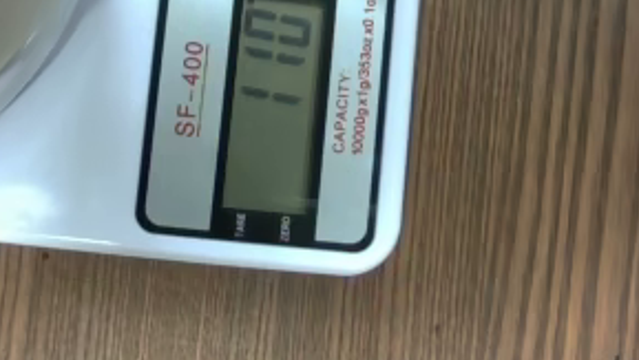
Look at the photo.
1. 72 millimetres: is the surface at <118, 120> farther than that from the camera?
Yes
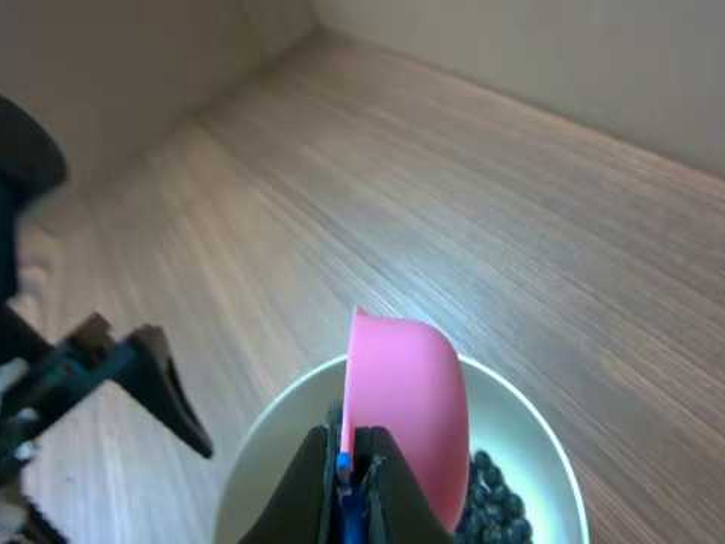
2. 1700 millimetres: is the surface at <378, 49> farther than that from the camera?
No
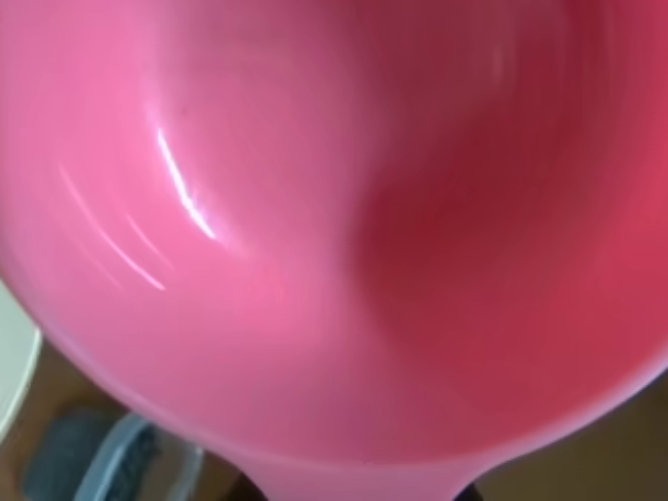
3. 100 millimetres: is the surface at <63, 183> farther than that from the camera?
No
